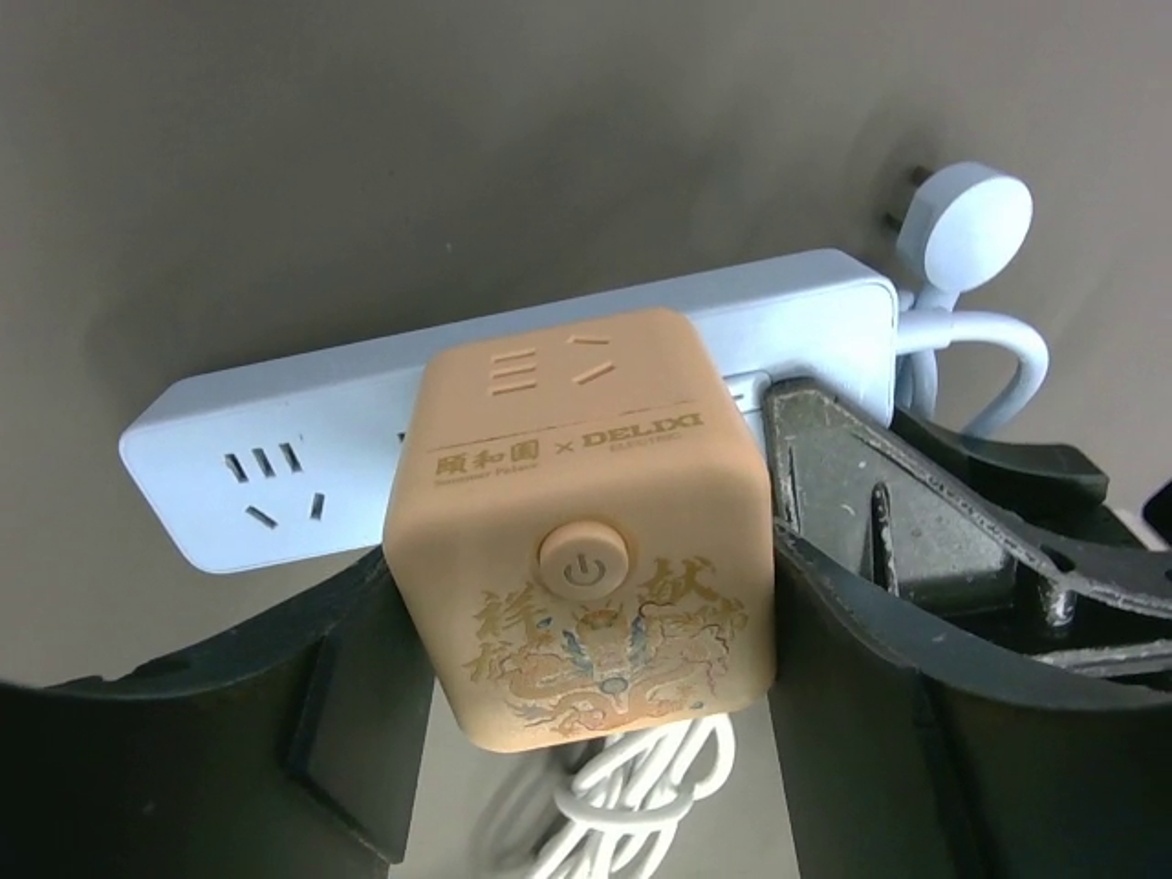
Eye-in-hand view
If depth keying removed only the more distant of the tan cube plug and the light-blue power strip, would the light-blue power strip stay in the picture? no
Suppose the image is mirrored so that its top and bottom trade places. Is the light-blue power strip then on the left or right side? left
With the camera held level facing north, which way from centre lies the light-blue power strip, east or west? west
